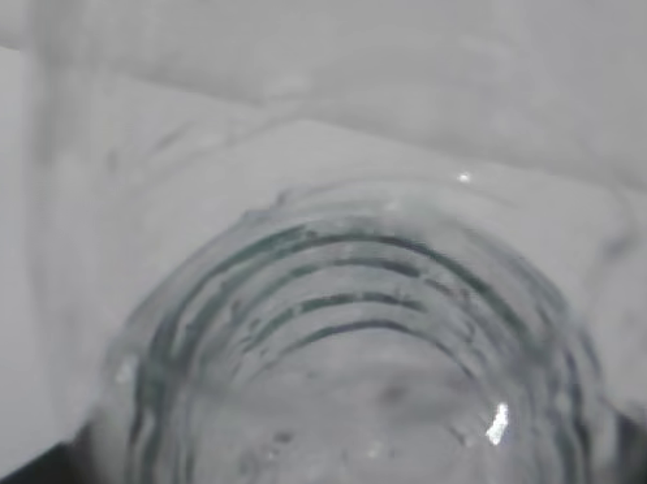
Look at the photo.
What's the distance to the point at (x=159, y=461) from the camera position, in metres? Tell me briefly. From the viewpoint of this photo, the point at (x=159, y=461) is 0.083 metres away.
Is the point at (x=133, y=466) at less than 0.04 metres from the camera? No.
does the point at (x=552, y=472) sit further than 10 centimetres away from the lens No.
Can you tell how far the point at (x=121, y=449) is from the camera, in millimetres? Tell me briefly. From the lens, the point at (x=121, y=449) is about 81 millimetres away.
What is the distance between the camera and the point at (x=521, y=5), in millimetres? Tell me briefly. The point at (x=521, y=5) appears at a camera distance of 386 millimetres.
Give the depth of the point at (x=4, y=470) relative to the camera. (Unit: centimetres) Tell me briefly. From the lens, the point at (x=4, y=470) is about 24.0 centimetres away.
